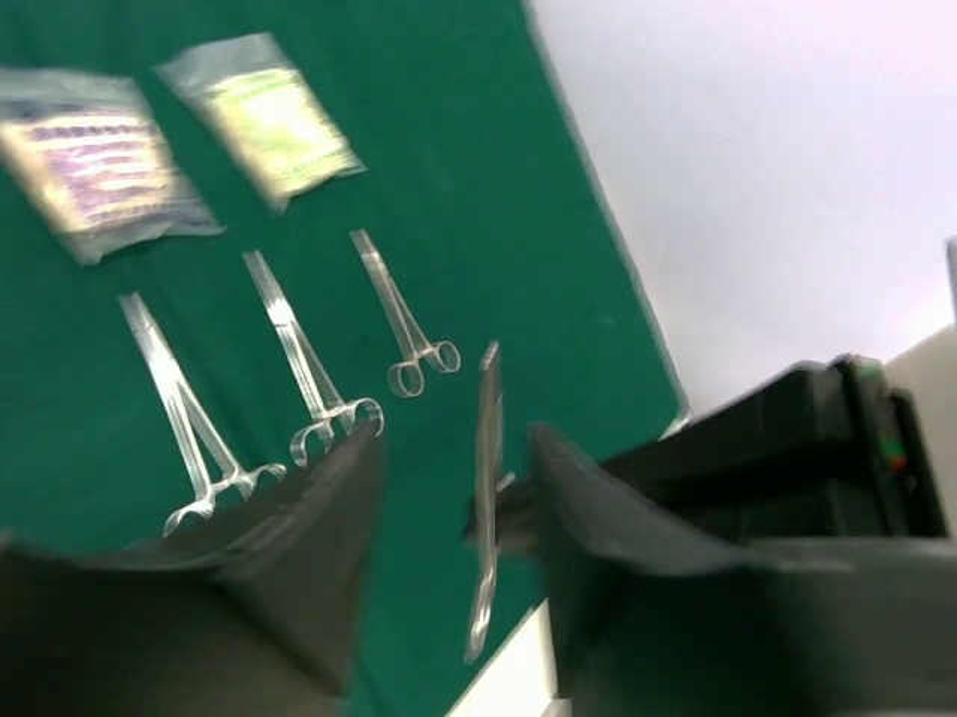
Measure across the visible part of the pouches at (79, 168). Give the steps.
Physical size ≈ 8.9 cm
Opposite edges: (29, 199), (156, 122)
Size in the image = sqrt((156 - 29)^2 + (199 - 122)^2) = 149 px
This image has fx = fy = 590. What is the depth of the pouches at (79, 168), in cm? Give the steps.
Depth = focal length * physical size / size in the image = 590 * 8.9 / 149 = 35.2 cm
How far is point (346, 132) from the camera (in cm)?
48.1
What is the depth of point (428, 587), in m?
0.45
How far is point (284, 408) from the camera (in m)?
0.40
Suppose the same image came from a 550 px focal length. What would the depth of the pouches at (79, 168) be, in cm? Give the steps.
Depth = focal length * physical size / size in the image = 550 * 8.9 / 149 = 32.9 cm
